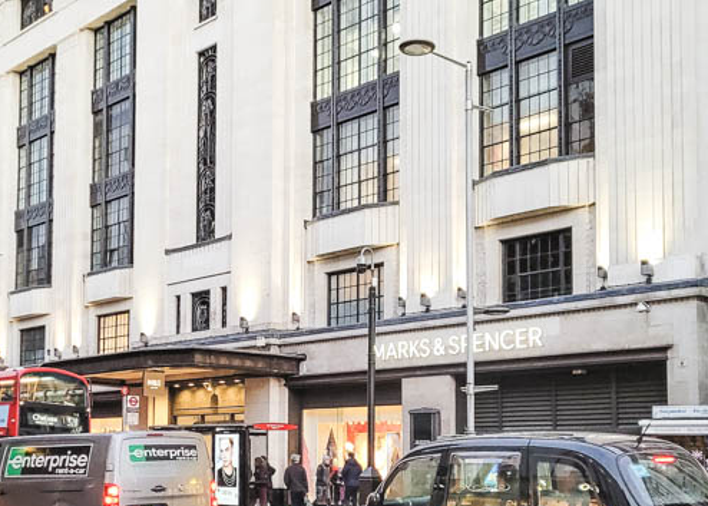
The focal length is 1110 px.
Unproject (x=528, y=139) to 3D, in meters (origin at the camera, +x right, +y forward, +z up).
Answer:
(4.30, 28.12, 2.78)

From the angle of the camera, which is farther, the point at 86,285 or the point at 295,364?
the point at 86,285

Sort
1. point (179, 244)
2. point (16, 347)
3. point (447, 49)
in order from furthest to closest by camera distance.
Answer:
point (16, 347), point (179, 244), point (447, 49)

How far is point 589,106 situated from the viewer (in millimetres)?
26956

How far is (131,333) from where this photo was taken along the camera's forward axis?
39.6m

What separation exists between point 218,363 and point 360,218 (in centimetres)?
565

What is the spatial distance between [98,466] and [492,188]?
1601 centimetres

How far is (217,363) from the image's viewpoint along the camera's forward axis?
30.3 meters

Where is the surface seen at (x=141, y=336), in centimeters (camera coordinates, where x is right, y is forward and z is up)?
(-755, 3886, -294)

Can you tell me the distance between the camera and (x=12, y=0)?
163 ft

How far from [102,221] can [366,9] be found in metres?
15.2

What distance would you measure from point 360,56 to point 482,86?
5.05 metres

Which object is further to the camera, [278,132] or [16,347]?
[16,347]

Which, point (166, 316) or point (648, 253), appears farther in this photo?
point (166, 316)

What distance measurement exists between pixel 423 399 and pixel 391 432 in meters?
1.90

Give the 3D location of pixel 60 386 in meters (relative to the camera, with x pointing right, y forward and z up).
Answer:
(-7.39, 27.39, -3.35)

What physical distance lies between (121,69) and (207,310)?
1192 centimetres

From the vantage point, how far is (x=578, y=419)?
1015 inches

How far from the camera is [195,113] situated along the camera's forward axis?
38.6 meters

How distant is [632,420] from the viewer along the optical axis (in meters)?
24.9

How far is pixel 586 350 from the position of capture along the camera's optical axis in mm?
24969

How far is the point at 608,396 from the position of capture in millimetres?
25342

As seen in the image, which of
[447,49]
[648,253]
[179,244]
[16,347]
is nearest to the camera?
[648,253]
